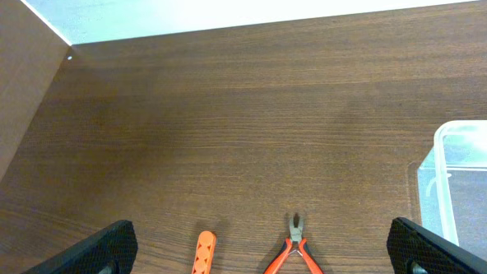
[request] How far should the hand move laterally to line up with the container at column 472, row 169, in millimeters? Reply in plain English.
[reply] For the fingers to line up with the container at column 472, row 169, the hand should shift 249 mm to the right.
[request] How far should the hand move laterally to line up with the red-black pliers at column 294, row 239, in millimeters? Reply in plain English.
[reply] For the fingers to line up with the red-black pliers at column 294, row 239, the hand should shift 36 mm to the right.
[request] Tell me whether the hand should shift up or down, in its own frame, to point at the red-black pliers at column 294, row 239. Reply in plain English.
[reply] For pointing at the red-black pliers at column 294, row 239, the required vertical shift in the end effector's frame is down.
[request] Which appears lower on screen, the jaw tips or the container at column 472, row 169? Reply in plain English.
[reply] The jaw tips are lower in the photo.
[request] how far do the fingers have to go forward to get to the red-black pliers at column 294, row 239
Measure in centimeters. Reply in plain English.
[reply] Moving straight along its axis, the tool tip reaches the level of the red-black pliers at column 294, row 239 after 16.0 cm.
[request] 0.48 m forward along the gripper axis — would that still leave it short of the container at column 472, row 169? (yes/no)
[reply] no
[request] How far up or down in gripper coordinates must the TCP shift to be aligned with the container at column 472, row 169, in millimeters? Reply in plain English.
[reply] The up/down offset of the container at column 472, row 169 from the tool axis, in the gripper's own frame, is 100 mm down.
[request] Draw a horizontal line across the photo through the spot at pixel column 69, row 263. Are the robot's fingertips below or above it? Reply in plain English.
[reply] The robot's fingertips appear above the spot at pixel column 69, row 263 in the photo.
